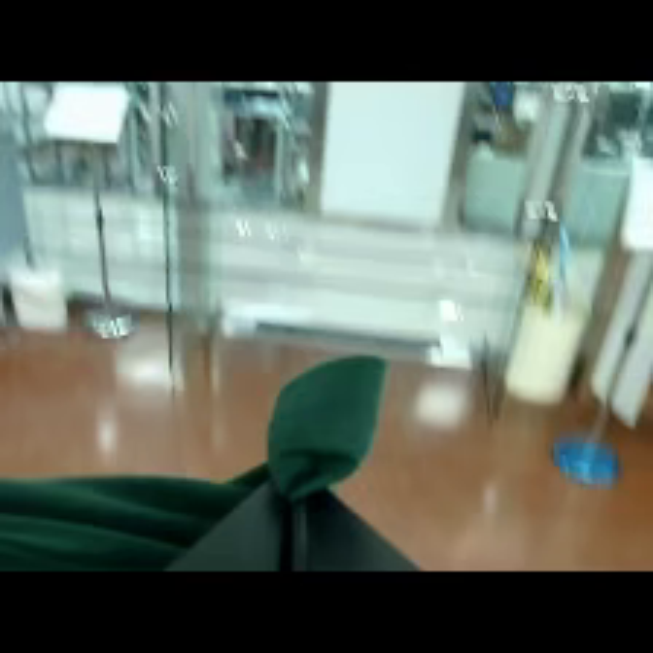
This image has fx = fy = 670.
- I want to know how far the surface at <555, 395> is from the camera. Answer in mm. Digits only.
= 1361
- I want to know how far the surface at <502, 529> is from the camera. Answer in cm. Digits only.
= 102.1
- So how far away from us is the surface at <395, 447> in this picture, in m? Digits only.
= 1.191
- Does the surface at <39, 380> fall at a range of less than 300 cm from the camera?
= yes
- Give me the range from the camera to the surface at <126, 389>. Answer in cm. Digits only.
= 131.1
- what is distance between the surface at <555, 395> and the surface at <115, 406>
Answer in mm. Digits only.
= 877
